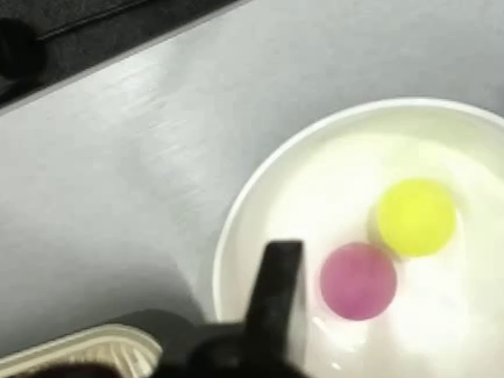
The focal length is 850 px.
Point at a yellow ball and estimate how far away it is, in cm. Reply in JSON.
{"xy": [416, 216], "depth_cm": 41.2}
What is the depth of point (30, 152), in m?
0.44
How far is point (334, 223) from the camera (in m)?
0.44
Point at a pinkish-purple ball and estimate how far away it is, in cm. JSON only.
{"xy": [357, 282], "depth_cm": 42.9}
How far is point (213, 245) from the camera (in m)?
0.46
